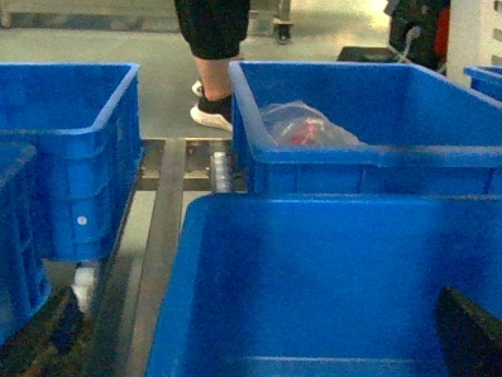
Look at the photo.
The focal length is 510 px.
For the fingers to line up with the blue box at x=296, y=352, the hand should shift seven centimetres to the right.
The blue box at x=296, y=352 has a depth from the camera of forty-six centimetres.
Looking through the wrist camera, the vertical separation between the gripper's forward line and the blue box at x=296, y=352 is twenty-eight centimetres down.
